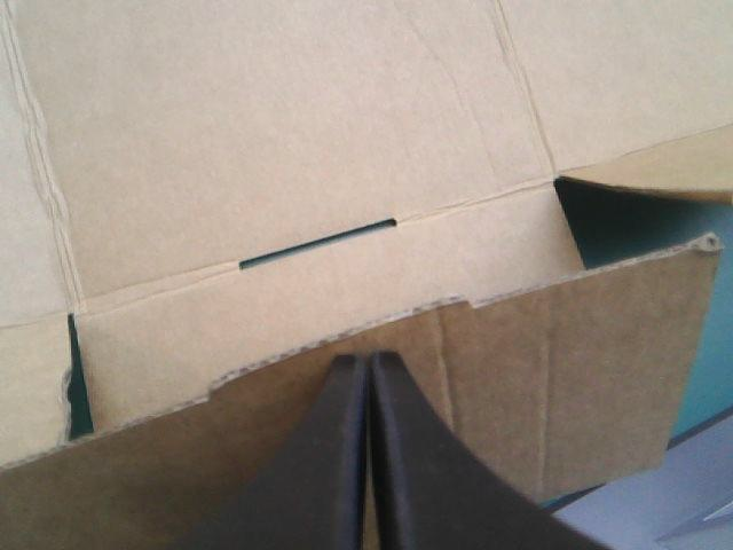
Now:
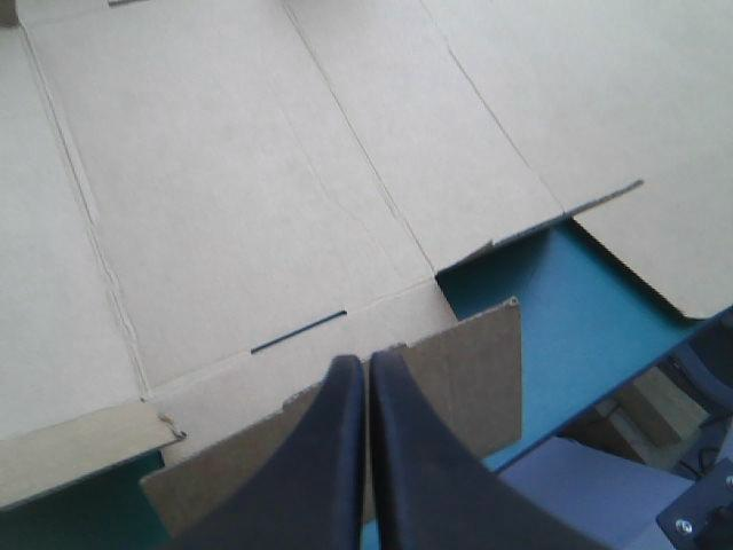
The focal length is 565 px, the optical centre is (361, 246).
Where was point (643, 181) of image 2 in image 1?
out of view
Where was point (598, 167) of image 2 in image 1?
out of view
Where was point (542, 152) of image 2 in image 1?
out of view
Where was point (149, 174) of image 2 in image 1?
out of view
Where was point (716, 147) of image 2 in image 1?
out of view
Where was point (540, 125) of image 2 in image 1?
out of view
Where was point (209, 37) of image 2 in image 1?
out of view
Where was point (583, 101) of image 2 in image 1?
out of view
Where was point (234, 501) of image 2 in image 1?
on the gripper
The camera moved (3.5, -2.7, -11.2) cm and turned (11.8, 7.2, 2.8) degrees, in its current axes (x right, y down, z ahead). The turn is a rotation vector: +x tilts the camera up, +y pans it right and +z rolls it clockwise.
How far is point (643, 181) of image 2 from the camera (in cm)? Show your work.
Same point in image 1: out of view, so can't triangulate
Depth ≈ 42.1 cm
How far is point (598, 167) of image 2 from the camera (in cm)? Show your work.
Same point in image 1: out of view, so can't triangulate
Depth ≈ 42.0 cm
